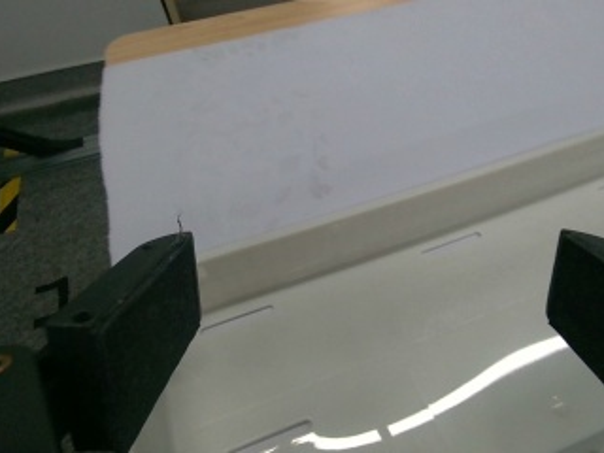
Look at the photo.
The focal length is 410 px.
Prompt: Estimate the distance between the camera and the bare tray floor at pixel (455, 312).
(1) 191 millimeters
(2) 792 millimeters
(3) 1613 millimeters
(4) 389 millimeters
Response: (1) 191 millimeters

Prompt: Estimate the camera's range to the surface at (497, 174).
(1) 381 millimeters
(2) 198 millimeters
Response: (2) 198 millimeters

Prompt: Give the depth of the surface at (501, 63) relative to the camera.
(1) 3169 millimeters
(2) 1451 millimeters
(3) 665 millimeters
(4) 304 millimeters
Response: (4) 304 millimeters

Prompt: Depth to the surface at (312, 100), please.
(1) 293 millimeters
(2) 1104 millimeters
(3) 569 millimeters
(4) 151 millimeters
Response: (1) 293 millimeters

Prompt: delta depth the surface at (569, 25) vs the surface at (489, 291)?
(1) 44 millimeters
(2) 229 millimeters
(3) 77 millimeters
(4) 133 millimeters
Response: (4) 133 millimeters

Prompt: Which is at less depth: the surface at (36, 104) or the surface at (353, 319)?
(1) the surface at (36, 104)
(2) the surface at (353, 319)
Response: (2) the surface at (353, 319)

